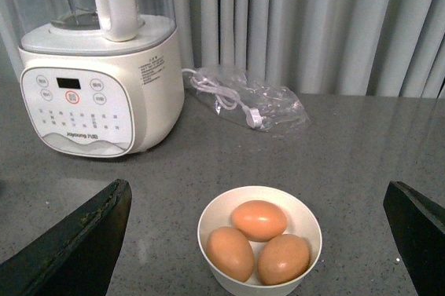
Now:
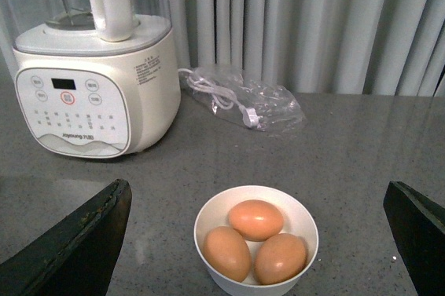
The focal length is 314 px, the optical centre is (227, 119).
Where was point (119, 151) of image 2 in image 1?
[122, 151]
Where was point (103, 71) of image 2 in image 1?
[108, 70]
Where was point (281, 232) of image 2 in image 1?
[284, 232]
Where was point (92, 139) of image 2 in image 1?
[96, 138]
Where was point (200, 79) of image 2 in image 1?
[204, 79]
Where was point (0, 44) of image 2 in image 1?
[5, 43]
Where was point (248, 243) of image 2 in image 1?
[251, 243]
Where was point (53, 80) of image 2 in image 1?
[58, 79]
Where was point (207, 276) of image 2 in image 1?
[210, 276]
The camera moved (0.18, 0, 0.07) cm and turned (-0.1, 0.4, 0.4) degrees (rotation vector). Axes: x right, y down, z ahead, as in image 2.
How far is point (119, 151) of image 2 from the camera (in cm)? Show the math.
Match in image 1: (122, 151)
Lens distortion: small
Corrected for the turn = (122, 151) rotated by (0.1, -0.4, -0.4) degrees = (120, 151)
Disparity in x = 120 - 119 = 1 px, too small to triangulate
Estimated depth ≈ 42.7 cm
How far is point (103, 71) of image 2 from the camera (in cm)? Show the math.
Match in image 1: (108, 70)
Lens distortion: small
Corrected for the turn = (108, 70) rotated by (0.1, -0.4, -0.4) degrees = (105, 70)
Disparity in x = 105 - 103 = 2 px, too small to triangulate
Estimated depth ≈ 36.9 cm
